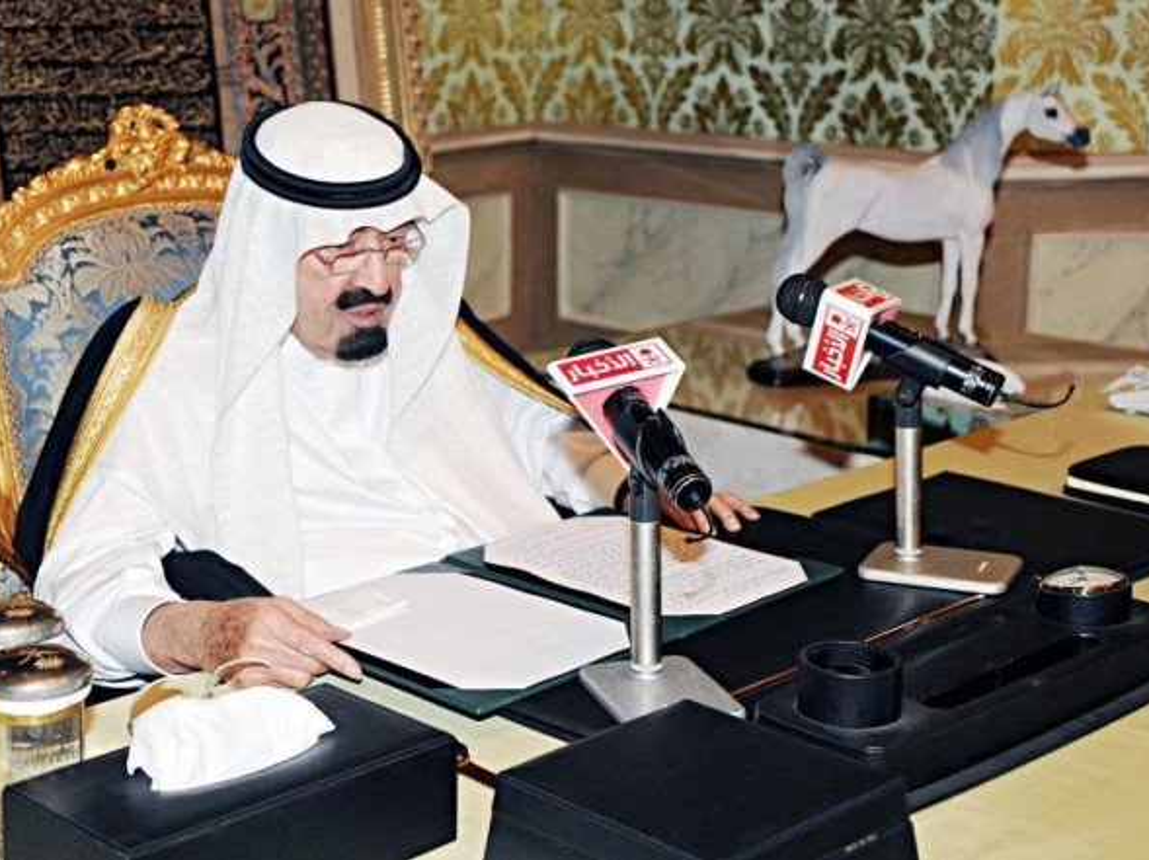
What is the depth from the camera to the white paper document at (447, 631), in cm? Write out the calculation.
Edge pixels: (305, 602), (628, 645)
Actual size parallel to the image plane ≈ 27.1 cm
Apparent size = √((628 − 305)² + (645 − 602)²) = 326 px
Focal length ≈ 3180 px
Distance from the camera = focal length × actual size ÷ apparent size = 3180 × 27.1 ÷ 326 = 264.3 cm
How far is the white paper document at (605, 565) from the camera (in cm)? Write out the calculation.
Edge pixels: (484, 547), (806, 580)
Actual size parallel to the image plane ≈ 28.2 cm
Apparent size = √((806 − 484)² + (580 − 547)²) = 324 px
Distance from the camera = focal length × actual size ÷ apparent size = 3180 × 28.2 ÷ 324 = 276.8 cm
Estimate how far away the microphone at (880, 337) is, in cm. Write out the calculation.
Edge pixels: (803, 369), (1014, 395)
Actual size parallel to the image plane ≈ 18.0 cm
Apparent size = √((1014 − 803)² + (395 − 369)²) = 213 px
Distance from the camera = focal length × actual size ÷ apparent size = 3180 × 18.0 ÷ 213 = 268.7 cm
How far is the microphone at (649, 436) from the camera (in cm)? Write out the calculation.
Edge pixels: (586, 340), (693, 511)
Actual size parallel to the image plane ≈ 15.0 cm
Apparent size = √((693 − 586)² + (511 − 340)²) = 202 px
Distance from the camera = focal length × actual size ÷ apparent size = 3180 × 15.0 ÷ 202 = 236.1 cm
